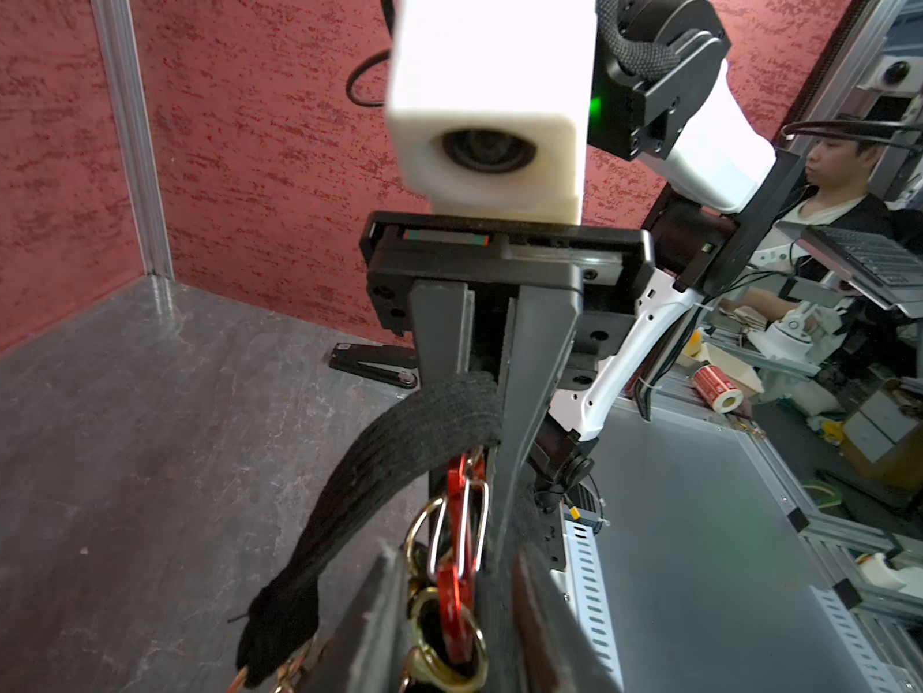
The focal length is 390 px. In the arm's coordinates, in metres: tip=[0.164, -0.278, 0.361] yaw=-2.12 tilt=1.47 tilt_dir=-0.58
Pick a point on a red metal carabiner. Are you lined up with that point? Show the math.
Red metal carabiner: at (454, 492)
Where the gripper would land if lowered vertically: below the image
Gap right in the image ≈ -0.002 m
Gap up in the image ≈ 0.016 m
Image right, in the arm's axes = (cos(yaw), sin(yaw)) = (cos(-2.12), sin(-2.12)) = (-0.522, -0.853)
Image up, in the arm's axes = (-sin(yaw), cos(yaw)) = (0.853, -0.522)
Move = gap right × image right + gap up × image up = -0.002 × (-0.522, -0.853) + 0.016 × (0.853, -0.522) = (0.015, -0.007) m
New position = tip + move = (0.164, -0.278) + (0.015, -0.007) = (0.179, -0.285) m
Distance to move = √(0.015² + (-0.007)²) = 0.017 m
Lined up (within 0.02 m)? 0.017 < 0.02, so yes
